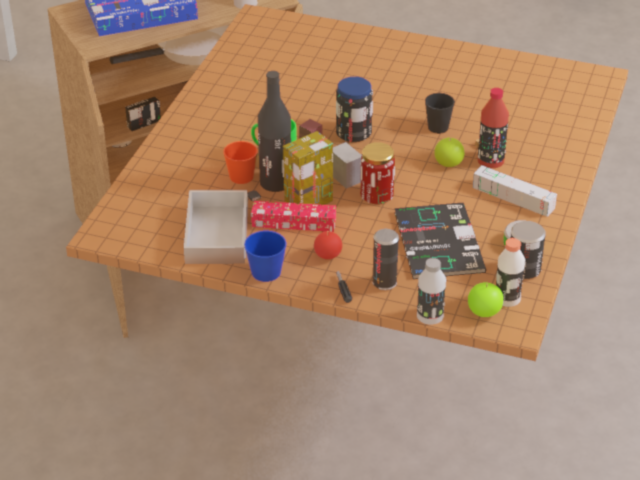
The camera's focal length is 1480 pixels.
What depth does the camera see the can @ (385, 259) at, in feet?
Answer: Roughly 10.2 feet.
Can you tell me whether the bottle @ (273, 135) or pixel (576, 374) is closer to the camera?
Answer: The bottle @ (273, 135).
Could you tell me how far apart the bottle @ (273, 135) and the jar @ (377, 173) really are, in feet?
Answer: Roughly 0.8 feet.
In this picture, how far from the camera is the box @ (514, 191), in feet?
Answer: Roughly 11.1 feet.
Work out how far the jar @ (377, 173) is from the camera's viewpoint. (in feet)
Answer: Roughly 11.0 feet.
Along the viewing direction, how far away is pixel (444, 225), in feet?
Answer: Roughly 10.9 feet.
